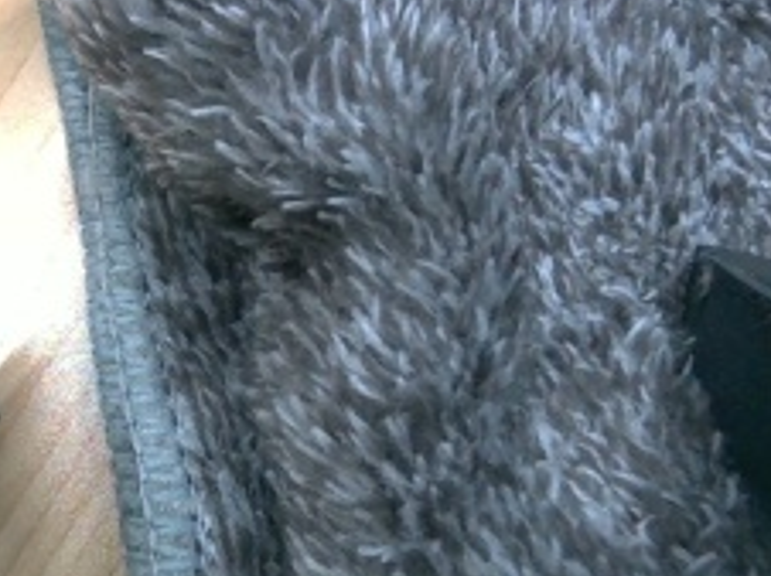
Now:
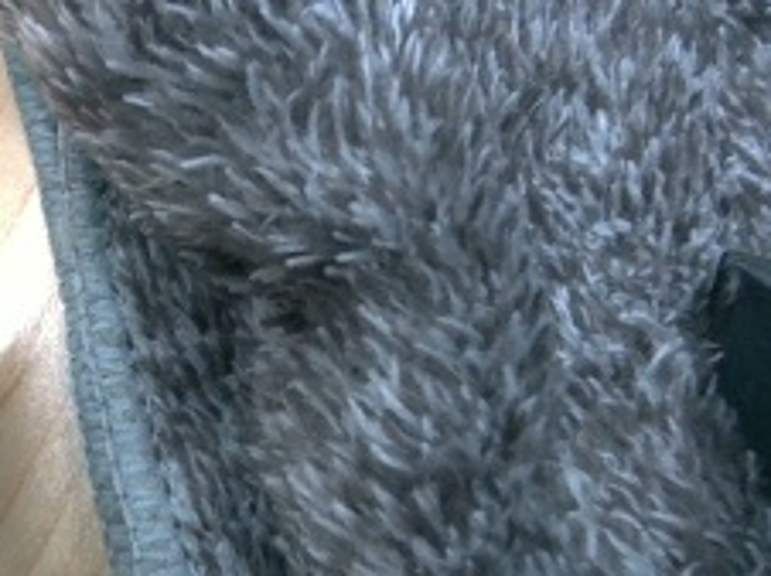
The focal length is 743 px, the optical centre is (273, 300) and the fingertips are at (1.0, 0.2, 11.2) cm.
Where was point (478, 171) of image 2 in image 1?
[464, 129]
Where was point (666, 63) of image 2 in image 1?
[661, 52]
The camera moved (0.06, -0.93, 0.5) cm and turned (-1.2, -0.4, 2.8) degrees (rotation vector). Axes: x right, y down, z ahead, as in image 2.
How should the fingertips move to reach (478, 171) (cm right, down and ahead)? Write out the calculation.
In image 1: (464, 129)
Lens distortion: small
Without the rotation = (464, 129) rotated by (1.2, 0.4, -2.8) degrees = (462, 103)
Disparity in y = 103 - 171 = -68 px
Pixels from centre = 103 - 300 = -197 px
Depth = (focal length * move down - pixels from centre * move ahead) / disparity = (743 * (-0.93) - (-197) * 0.5) / (-68) = (-690.99 - (-98.5)) / (-68) = -592.49 / (-68) = 8.7 cm
Right of the camera = (x - centre x) * depth / focal length = (478 - 273) * 8.7 / 743 = 2.4 cm
Down from the camera = (y - centre y) * depth / focal length = (171 - 300) * 8.7 / 743 = -1.5 cm
From the fingertips = (right, down, depth) - fingertips = (2.4, -1.5, 8.7) - (1.0, 0.2, 11.2) = (1.4, -1.7, -2.5) cm
Would closing now pinch that exact spot? no
